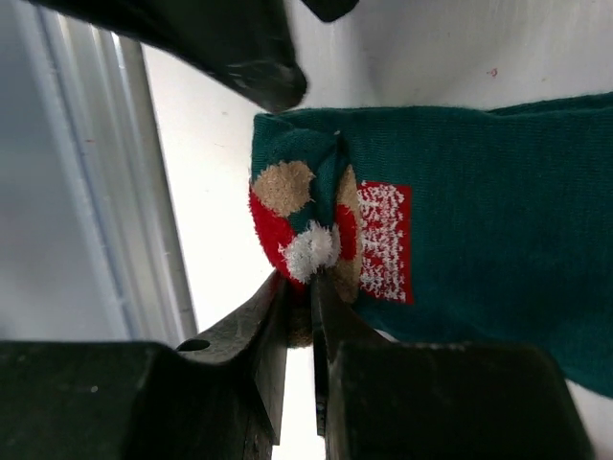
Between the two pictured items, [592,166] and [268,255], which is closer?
[592,166]

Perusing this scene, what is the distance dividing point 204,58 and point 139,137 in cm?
14.6

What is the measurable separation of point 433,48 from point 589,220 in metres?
0.064

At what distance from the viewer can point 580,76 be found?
3.70 inches

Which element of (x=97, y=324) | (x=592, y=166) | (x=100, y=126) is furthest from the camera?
(x=97, y=324)

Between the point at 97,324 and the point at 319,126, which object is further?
the point at 97,324

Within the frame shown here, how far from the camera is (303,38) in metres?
0.132

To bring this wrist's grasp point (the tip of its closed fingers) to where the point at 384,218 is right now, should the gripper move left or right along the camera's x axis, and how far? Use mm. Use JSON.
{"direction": "right", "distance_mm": 28}

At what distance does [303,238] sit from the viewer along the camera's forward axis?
0.127 m

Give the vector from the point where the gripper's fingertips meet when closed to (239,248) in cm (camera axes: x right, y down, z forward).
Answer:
(-3.2, -0.8, 4.1)

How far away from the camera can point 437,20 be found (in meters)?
0.107

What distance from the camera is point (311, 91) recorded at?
0.451 feet

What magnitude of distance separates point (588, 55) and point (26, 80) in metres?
0.302

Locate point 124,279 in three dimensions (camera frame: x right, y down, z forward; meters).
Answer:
(-0.134, 0.036, 0.266)

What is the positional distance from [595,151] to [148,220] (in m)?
0.216

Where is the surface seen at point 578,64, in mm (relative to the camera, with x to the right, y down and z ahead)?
(66, -41, 94)

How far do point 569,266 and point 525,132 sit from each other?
0.038 meters

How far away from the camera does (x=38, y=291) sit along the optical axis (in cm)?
39.0

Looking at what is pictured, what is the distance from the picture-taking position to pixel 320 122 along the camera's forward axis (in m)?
0.128

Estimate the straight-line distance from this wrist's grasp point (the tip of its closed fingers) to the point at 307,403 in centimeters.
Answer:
9.4

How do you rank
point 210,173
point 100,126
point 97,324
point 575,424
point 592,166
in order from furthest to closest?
1. point 97,324
2. point 100,126
3. point 210,173
4. point 592,166
5. point 575,424

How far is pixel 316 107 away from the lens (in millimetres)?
139

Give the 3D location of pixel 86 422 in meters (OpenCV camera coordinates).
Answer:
(-0.018, 0.016, 0.030)

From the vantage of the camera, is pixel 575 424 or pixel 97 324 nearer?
pixel 575 424

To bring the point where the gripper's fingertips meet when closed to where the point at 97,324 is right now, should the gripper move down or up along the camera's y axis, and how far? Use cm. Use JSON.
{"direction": "down", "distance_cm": 6.5}

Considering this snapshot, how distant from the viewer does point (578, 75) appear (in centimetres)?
9.4
